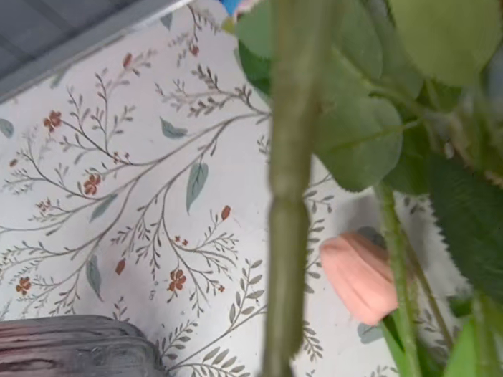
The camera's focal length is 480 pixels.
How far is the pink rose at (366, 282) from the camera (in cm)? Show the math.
Real span ≈ 4.1 cm
Opposite edges: (337, 237), (387, 313)
Span in the image = √((387 - 337)² + (313 - 237)²) = 91 px
Distance = focal length · real span / span in the image = 480 · 4.1 / 91 = 21.6 cm
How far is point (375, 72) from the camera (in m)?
0.192
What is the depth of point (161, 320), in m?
0.304
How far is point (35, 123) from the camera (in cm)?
40.0
